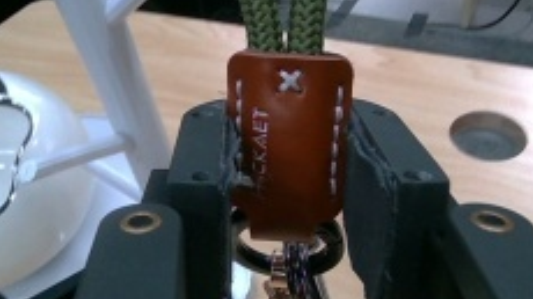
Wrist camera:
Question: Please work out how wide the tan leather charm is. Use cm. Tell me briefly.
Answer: Best guess: 1.9 centimeters.

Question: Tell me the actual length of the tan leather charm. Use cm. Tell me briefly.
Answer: 3.4 centimeters or so.

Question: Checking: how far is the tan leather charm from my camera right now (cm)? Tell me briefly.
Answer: Approximately 8.8 centimeters.

